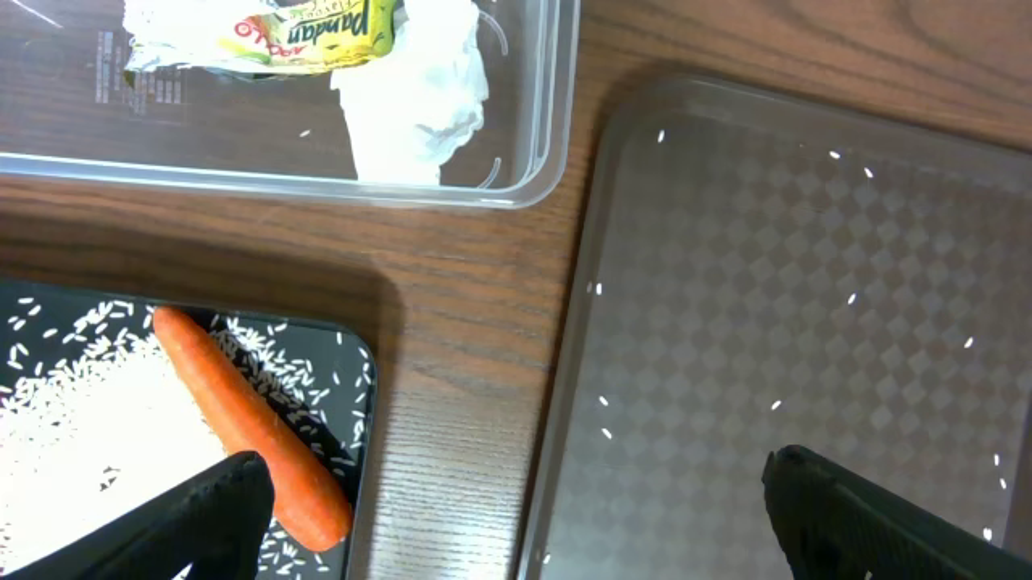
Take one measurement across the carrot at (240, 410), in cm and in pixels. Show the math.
True span ~ 13.9 cm
Endpoints: (164, 308), (338, 542)
Span in the image = sqrt((338 - 164)**2 + (542 - 308)**2) = 292 px
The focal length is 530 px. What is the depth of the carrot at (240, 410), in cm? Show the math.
Depth = focal length * true span / span in the image = 530 * 13.9 / 292 = 25.2 cm
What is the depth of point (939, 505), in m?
0.303
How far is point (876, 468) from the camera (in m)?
0.298
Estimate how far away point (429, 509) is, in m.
0.279
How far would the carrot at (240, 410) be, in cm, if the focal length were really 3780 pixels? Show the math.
Depth = focal length * true span / span in the image = 3780 * 13.9 / 292 = 179.9 cm
